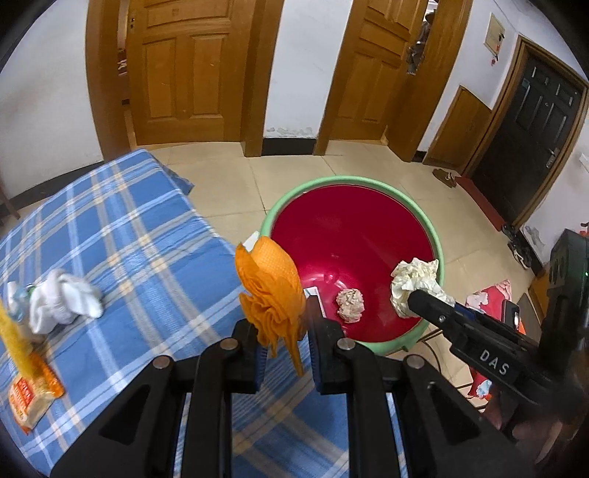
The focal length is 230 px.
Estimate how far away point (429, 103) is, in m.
1.277
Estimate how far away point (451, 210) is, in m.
1.393
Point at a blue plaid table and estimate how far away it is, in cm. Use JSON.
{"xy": [129, 235], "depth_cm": 18.7}
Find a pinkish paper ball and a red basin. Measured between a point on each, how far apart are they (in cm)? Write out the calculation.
Pinkish paper ball: pixel (351, 305), depth: about 43.0 cm
Red basin: pixel (353, 235), depth: about 39.9 cm
Gap across the image: about 14.0 cm
Depth gap = 43.0 - 39.9 = 3.1 cm
Distance = sqrt(gap across the image^2 + depth gap^2) = sqrt(14.0^2 + 3.1^2) = 14.3 cm
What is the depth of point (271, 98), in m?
1.036
